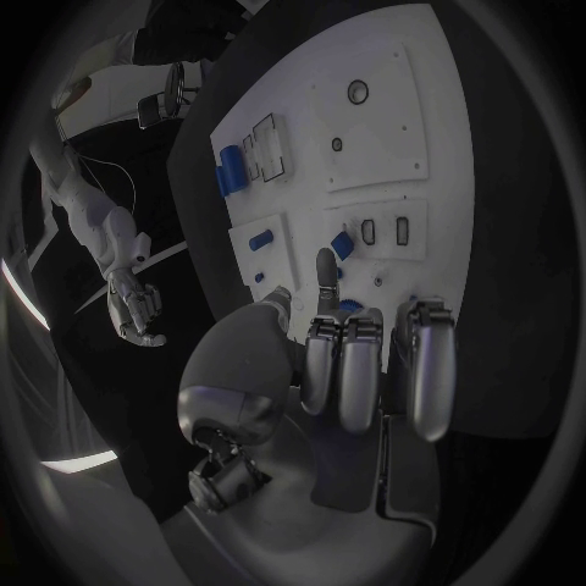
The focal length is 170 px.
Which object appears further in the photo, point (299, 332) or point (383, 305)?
point (299, 332)

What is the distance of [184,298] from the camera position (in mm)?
1074

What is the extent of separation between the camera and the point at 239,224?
297mm

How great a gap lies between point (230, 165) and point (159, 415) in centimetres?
108.6

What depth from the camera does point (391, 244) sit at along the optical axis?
0.155 meters

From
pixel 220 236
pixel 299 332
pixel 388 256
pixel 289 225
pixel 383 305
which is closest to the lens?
pixel 388 256

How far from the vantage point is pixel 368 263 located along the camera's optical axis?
186 mm

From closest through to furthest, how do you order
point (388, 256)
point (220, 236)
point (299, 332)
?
point (388, 256)
point (299, 332)
point (220, 236)

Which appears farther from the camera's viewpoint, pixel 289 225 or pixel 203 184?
pixel 203 184

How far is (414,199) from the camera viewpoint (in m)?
0.125

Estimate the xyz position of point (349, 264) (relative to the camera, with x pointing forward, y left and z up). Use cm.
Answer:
(20.1, -6.8, 2.9)

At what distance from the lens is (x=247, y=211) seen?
0.273m

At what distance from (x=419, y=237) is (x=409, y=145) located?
0.233ft

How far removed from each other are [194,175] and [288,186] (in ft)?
1.022

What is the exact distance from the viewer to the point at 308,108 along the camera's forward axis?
5.74 inches

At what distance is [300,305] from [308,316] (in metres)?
0.020

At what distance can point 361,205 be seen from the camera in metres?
0.158

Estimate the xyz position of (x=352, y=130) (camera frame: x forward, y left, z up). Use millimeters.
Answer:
(130, -56, 131)

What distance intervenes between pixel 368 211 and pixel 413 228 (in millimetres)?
49

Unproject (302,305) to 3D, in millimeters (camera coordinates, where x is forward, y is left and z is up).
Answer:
(283, -11, -17)

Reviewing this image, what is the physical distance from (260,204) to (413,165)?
21.4 cm

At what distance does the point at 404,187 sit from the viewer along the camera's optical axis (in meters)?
0.130

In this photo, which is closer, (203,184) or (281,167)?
(281,167)
